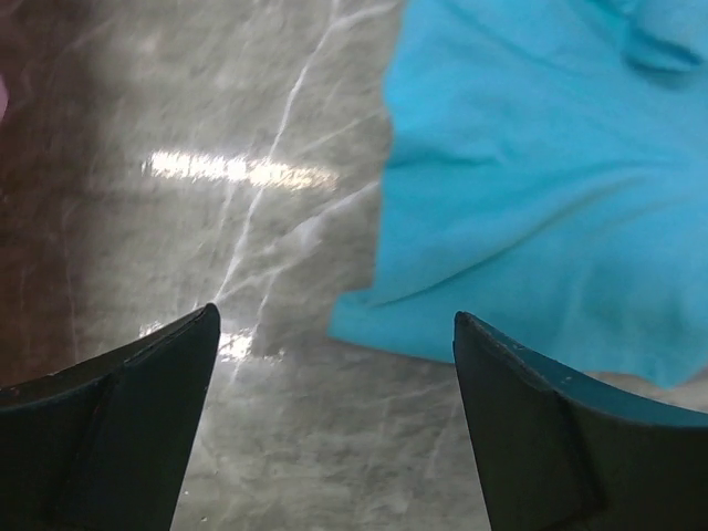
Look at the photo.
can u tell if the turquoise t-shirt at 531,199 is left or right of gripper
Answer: The turquoise t-shirt at 531,199 lies to the gripper's right.
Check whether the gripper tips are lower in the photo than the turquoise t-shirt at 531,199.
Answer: Yes.
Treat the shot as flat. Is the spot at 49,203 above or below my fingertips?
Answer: The spot at 49,203 appears above the fingertips in the shot.
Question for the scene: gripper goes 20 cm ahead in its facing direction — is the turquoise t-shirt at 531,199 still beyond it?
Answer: no
